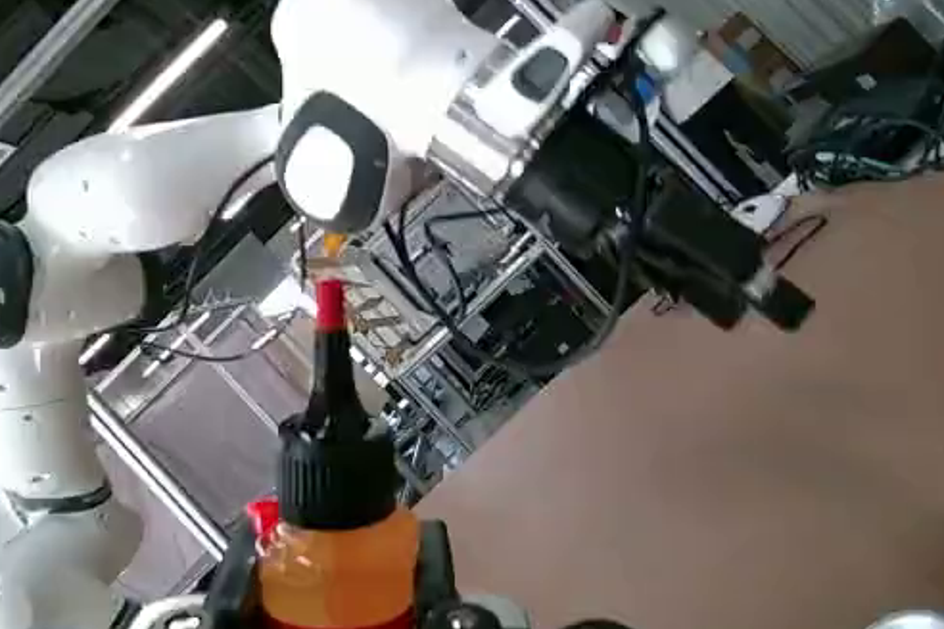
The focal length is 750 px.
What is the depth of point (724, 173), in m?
1.31
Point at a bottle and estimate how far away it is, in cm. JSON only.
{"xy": [336, 560], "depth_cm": 12.3}
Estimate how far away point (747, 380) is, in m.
0.75
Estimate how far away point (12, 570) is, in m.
0.70
